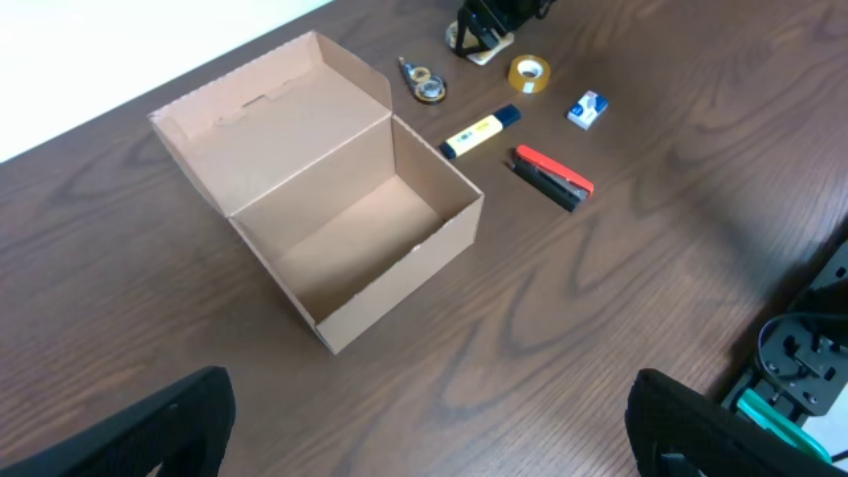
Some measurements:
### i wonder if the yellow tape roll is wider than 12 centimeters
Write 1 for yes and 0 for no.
0

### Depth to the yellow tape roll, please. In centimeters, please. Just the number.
59.5

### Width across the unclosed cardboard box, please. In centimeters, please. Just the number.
19.2

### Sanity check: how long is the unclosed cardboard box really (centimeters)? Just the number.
29.5

